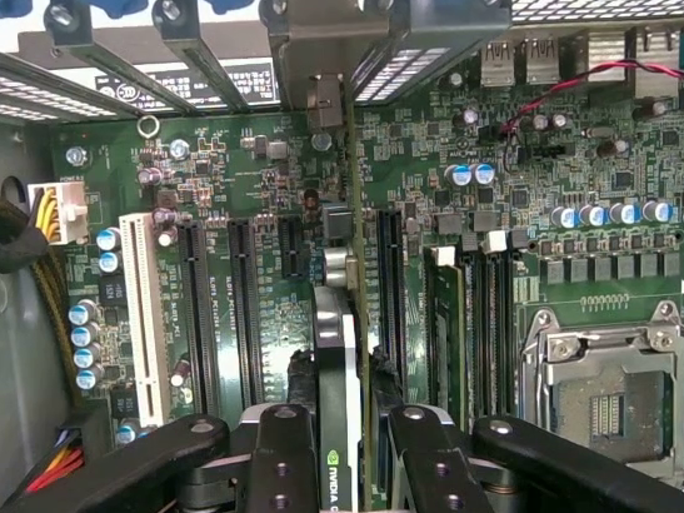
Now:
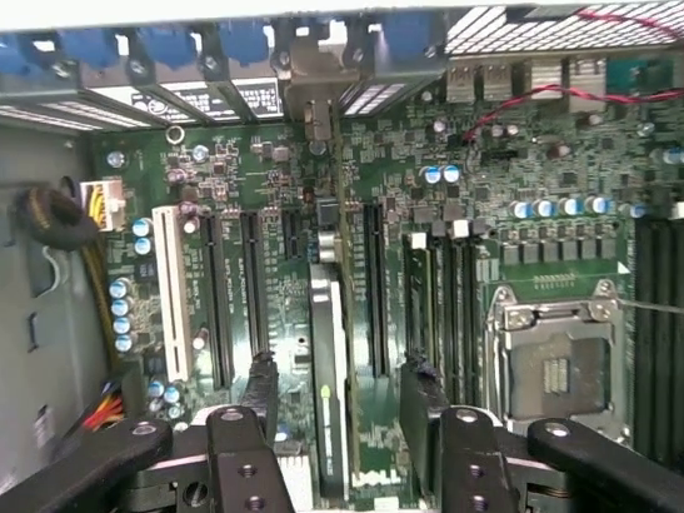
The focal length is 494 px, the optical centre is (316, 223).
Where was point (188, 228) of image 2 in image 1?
[163, 240]
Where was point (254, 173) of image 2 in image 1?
[245, 173]
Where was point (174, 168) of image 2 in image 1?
[147, 167]
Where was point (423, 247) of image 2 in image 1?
[451, 263]
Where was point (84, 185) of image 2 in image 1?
[32, 188]
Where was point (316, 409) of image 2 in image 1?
[322, 478]
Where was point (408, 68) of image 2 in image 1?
[458, 20]
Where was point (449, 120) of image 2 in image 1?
[481, 109]
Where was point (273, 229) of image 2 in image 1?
[268, 241]
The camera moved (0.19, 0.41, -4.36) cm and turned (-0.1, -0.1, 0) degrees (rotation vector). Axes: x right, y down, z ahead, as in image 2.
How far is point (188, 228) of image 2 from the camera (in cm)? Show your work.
Match in image 1: (163, 240)
Lens distortion: small
Without the rotation = (163, 240) rotated by (0.1, 0.1, 0) degrees = (164, 239)
Disparity in x = 164 − 188 = -24 px
Pixels from centre = 164 − 316 = -152 px
Depth = (focal length × move right − pixels from centre × move ahead) ÷ disparity = (494 × 0.19 − (-152) × (-4.36)) ÷ (-24) = (93.86 − 662.72) ÷ (-24) = -568.86 ÷ (-24) = 23.7 cm
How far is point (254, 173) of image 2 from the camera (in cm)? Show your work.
Match in image 1: (245, 173)
Lens distortion: small
Without the rotation = (245, 173) rotated by (0.1, 0.1, 0) degrees = (246, 172)
Disparity in x = 246 − 254 = -8 px, too small to triangulate
Depth ≈ 24.7 cm
